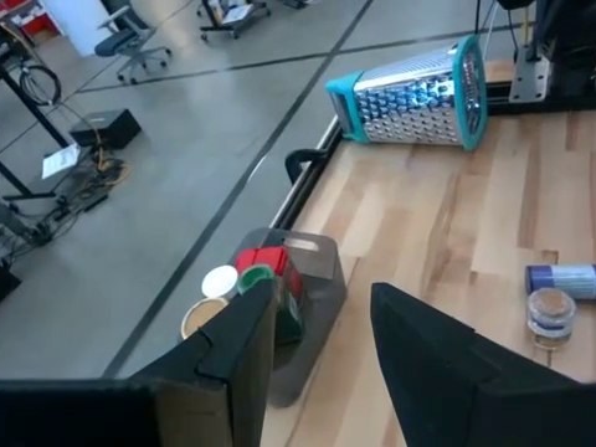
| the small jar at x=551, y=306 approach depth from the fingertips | 22.4 cm |
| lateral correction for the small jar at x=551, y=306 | right |
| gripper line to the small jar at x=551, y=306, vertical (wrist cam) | down 13.7 cm |
